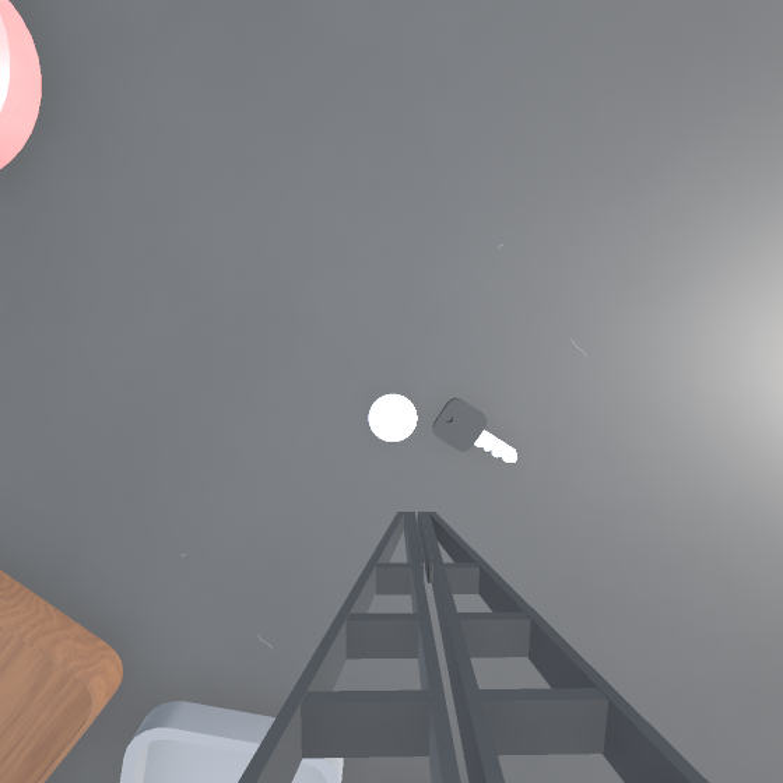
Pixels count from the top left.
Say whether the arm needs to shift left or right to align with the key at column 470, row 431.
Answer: Right!
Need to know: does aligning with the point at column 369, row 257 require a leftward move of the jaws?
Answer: Yes.
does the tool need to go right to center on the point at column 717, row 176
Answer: Yes.
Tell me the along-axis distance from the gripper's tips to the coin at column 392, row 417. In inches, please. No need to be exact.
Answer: Around 4in forward.
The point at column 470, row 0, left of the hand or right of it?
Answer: Should be right.
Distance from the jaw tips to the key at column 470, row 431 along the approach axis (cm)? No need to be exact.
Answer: Something like 10cm.
